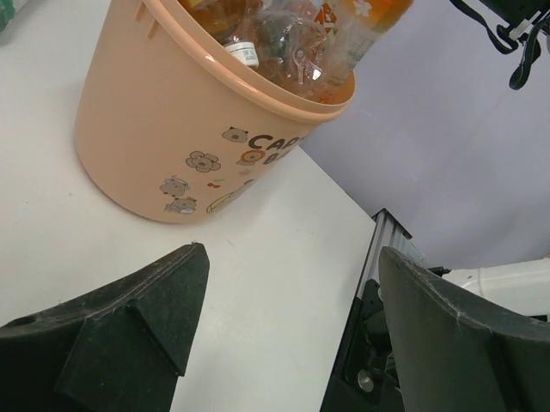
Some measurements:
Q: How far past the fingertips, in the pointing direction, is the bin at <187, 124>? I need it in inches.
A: 6.7 in
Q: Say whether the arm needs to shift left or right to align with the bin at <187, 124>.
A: Left
